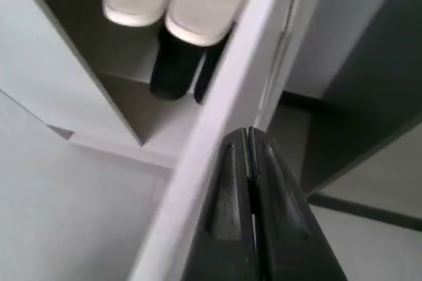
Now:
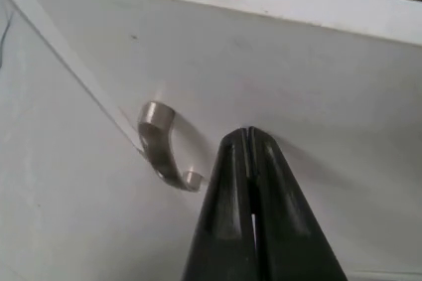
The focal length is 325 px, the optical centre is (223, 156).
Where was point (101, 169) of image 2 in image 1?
[19, 169]
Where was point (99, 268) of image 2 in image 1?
[41, 256]
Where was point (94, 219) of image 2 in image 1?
[24, 215]
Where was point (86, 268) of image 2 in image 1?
[28, 260]
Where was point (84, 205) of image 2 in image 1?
[11, 205]
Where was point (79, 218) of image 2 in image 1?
[9, 219]
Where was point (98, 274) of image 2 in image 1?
[41, 261]
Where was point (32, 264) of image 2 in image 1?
out of view
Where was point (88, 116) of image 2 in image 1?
out of view
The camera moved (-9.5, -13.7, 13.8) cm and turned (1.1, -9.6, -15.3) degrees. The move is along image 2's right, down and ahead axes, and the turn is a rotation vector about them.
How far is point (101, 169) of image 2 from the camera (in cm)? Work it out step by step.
Match in image 1: (19, 169)
Lens distortion: small
Without the rotation = (19, 169) rotated by (-1.1, 9.6, 15.3) degrees = (90, 131)
Disparity in y = 131 - 169 = -38 px
Pixels from centre = 131 - 156 = -25 px
Depth = (focal length * move down - pixels from centre * move ahead) / disparity = (325 * (-13.7) - (-25) * 13.8) / (-38) = (-4452.5 - (-345)) / (-38) = -4107.5 / (-38) = 108.1 cm
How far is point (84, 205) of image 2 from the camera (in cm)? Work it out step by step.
Match in image 1: (11, 205)
Lens distortion: small
Without the rotation = (11, 205) rotated by (-1.1, 9.6, 15.3) degrees = (75, 161)
Disparity in y = 161 - 205 = -44 px
Pixels from centre = 161 - 156 = 5 px
Depth = (focal length * move down - pixels from centre * move ahead) / disparity = (325 * (-13.7) - 5 * 13.8) / (-44) = (-4452.5 - 69) / (-44) = -4521.5 / (-44) = 102.8 cm
